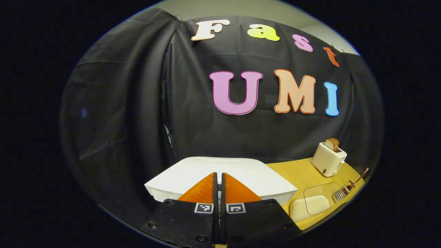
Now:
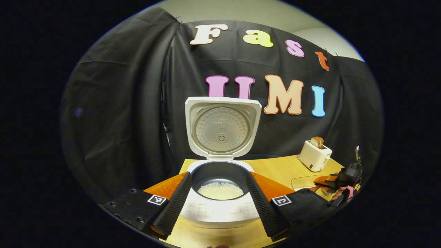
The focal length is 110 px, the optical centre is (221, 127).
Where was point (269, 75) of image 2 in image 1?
[279, 70]
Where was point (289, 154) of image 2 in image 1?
[301, 157]
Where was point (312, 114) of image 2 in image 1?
[326, 113]
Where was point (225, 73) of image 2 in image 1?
[230, 68]
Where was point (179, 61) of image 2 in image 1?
[180, 57]
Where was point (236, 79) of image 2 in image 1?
[242, 74]
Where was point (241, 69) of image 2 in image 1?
[247, 63]
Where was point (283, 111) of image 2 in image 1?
[295, 109]
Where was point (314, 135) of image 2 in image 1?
[329, 136]
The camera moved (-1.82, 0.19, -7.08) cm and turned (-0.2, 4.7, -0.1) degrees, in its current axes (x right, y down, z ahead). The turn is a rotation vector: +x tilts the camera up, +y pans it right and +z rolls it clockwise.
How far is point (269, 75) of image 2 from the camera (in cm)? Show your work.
Same point in image 1: (279, 70)
Lens distortion: too large to triangulate
Depth ≈ 58.8 cm
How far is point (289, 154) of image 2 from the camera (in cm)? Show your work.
Same point in image 1: (301, 157)
Lens distortion: too large to triangulate
Depth ≈ 75.0 cm
